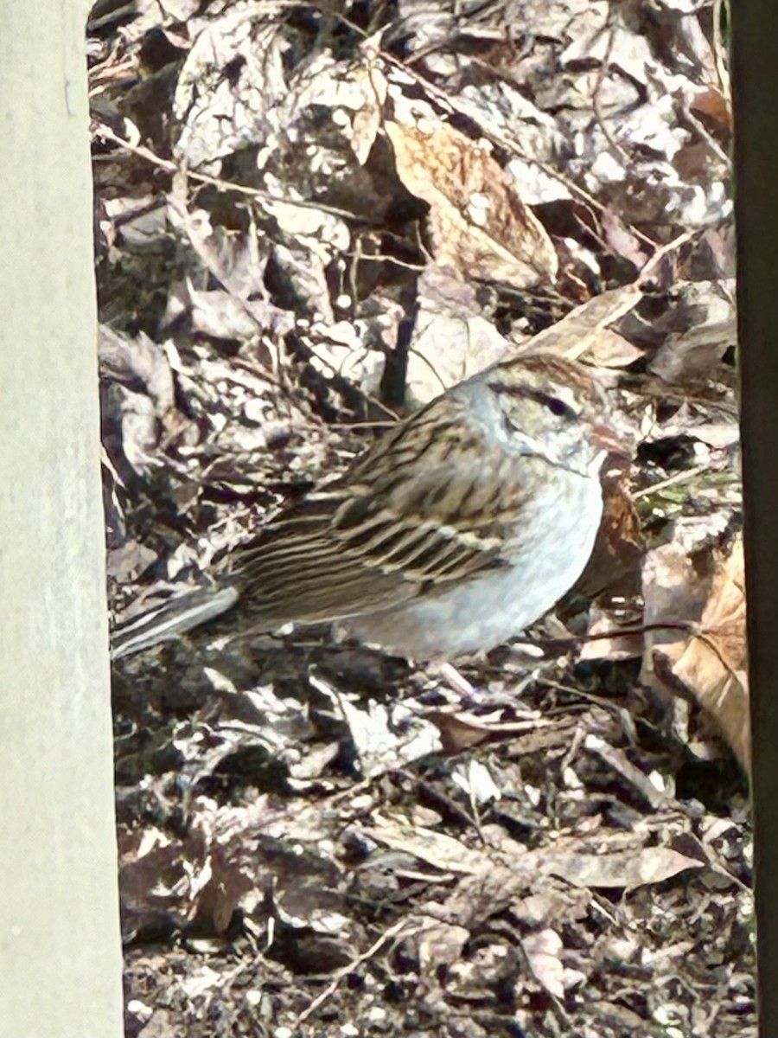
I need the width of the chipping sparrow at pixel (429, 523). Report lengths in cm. ~5 centimetres
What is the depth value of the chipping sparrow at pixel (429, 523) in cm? ~43 centimetres
